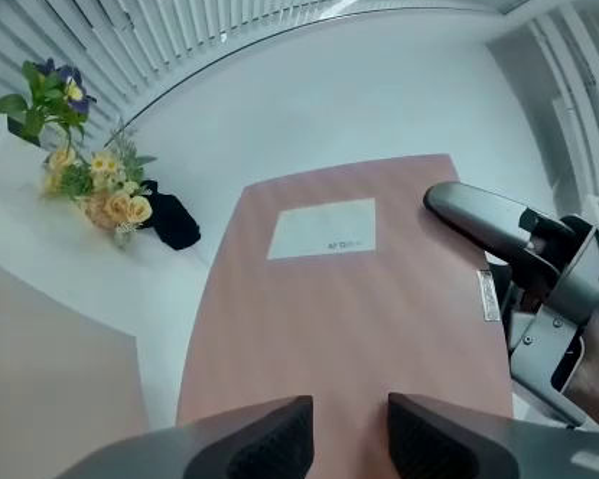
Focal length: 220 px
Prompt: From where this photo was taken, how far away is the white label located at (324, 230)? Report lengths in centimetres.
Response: 16.2

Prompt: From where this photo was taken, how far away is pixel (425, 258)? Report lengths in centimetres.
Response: 12.3

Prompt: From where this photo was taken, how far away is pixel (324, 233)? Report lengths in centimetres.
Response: 16.1

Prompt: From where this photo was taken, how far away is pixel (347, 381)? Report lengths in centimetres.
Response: 10.3

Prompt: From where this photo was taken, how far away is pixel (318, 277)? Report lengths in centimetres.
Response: 14.3

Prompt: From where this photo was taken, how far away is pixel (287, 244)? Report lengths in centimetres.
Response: 16.7

